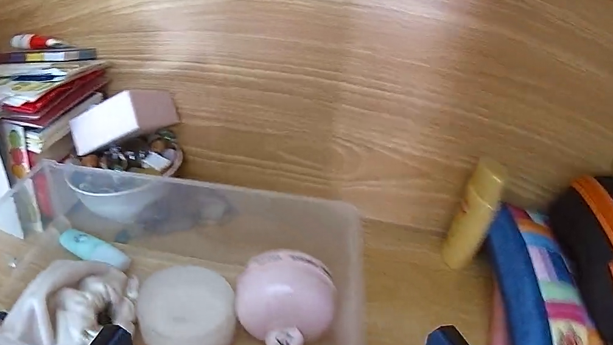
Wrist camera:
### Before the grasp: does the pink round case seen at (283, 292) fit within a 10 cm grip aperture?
Yes

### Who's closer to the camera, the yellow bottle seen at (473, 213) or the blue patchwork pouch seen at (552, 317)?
The blue patchwork pouch

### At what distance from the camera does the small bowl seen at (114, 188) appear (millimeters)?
About 275 mm

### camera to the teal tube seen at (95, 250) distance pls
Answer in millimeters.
About 277 mm

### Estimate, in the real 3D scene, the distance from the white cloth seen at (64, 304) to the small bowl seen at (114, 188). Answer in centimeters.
About 11.2 cm

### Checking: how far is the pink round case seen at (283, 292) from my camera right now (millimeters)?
About 213 mm

